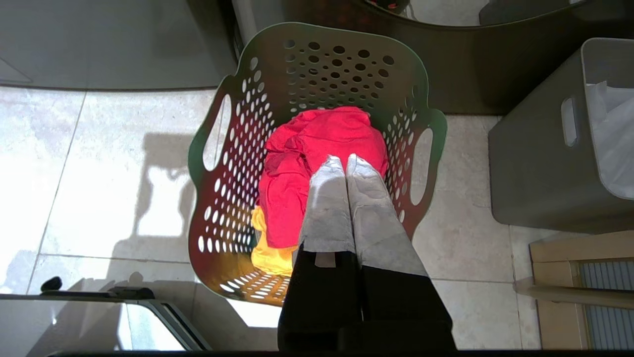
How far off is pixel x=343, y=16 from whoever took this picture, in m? 0.505
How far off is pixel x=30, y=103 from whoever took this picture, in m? 0.763
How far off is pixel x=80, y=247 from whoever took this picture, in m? 0.674
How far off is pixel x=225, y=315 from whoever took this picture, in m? 0.645
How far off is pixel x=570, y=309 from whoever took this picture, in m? 0.581
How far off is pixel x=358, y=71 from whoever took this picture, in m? 0.544
